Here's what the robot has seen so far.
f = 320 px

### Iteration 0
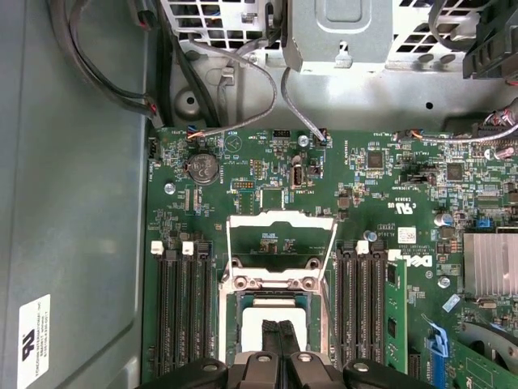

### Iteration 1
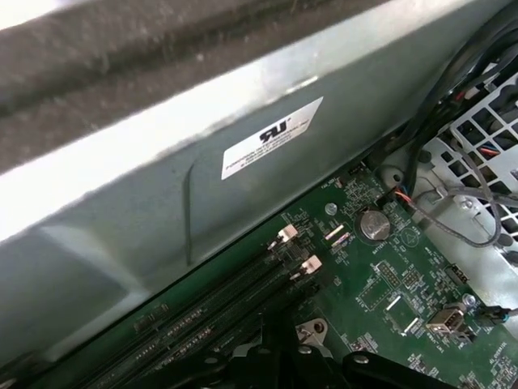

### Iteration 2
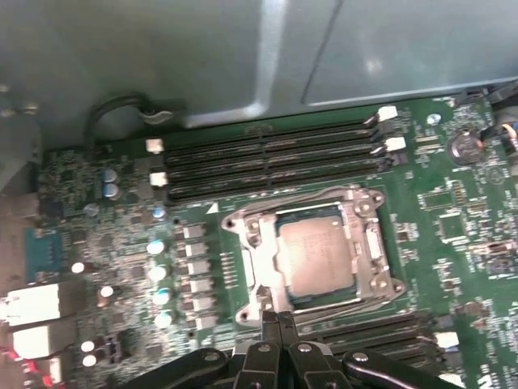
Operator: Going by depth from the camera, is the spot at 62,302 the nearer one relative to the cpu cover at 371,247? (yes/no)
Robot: yes
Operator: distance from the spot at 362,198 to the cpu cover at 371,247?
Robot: 30 mm
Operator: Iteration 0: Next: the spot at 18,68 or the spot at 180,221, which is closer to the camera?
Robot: the spot at 18,68
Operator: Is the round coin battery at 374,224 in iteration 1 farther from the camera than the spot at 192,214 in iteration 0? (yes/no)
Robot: no
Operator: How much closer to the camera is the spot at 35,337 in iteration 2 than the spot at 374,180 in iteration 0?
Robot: 75 mm
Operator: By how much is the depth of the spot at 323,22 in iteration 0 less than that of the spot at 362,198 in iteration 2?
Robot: 48 mm
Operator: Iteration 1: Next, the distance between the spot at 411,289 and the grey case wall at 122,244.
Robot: 172 mm
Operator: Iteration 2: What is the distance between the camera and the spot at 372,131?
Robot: 203 mm
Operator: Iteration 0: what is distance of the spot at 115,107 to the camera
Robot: 183 mm
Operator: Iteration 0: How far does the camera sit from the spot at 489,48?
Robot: 170 mm
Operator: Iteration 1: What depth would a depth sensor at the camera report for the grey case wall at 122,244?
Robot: 83 mm
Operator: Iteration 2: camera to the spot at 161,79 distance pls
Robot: 156 mm
